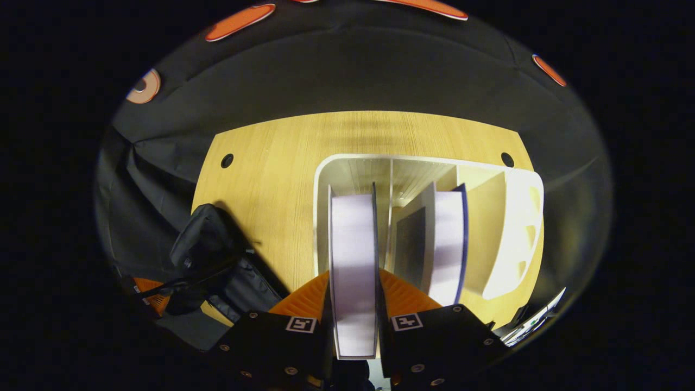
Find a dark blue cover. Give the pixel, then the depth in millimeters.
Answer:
[448, 244], 115 millimeters

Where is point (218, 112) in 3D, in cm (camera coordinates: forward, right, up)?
(29.8, -34.0, 25.8)

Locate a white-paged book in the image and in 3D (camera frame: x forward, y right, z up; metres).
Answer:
[353,255], at (0.115, 0.003, -0.044)

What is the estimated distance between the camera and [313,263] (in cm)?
34.4

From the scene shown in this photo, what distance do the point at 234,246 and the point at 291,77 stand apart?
0.43 meters

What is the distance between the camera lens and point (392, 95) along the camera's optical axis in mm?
336

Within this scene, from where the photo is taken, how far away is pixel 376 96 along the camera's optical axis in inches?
13.83

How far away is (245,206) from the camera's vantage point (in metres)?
0.39

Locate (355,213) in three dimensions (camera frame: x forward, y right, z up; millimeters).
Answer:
(122, 5, -10)

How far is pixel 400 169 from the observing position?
0.668 ft

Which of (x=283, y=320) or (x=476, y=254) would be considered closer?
(x=283, y=320)

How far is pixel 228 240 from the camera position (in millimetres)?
310

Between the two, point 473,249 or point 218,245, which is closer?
point 473,249

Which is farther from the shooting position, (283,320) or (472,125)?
(472,125)

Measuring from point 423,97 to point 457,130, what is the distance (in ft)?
0.52

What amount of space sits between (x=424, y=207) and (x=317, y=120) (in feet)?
1.35

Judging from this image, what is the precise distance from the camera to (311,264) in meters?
0.34

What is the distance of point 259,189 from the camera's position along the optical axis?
15.71 inches

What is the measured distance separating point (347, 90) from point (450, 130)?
302 mm
